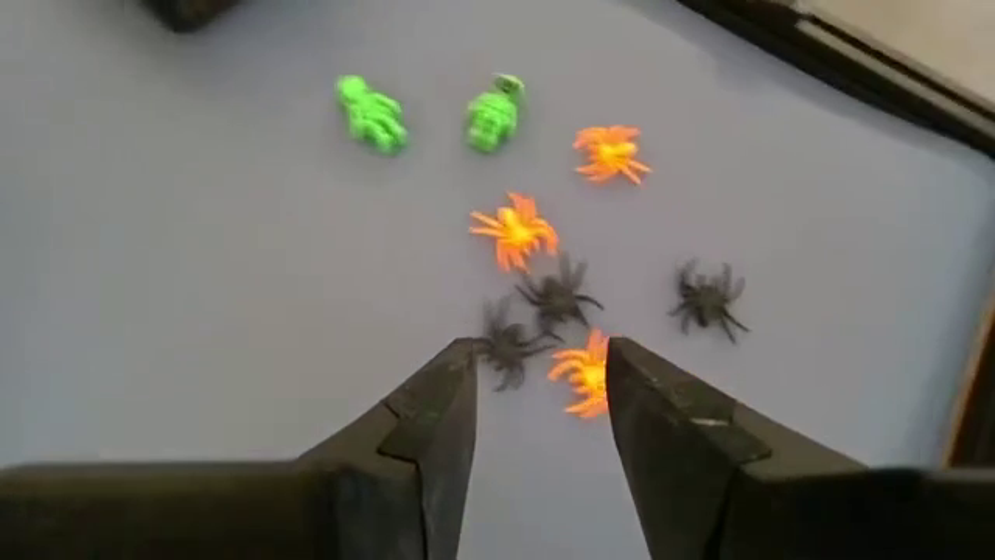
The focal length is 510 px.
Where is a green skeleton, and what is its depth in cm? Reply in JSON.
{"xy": [375, 111], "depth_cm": 20.4}
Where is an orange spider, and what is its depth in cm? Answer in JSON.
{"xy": [516, 227], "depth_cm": 20.0}
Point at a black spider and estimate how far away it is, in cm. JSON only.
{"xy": [554, 297], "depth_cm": 19.3}
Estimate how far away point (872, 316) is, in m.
0.201
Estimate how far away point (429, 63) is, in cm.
22.4
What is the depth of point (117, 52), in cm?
21.2
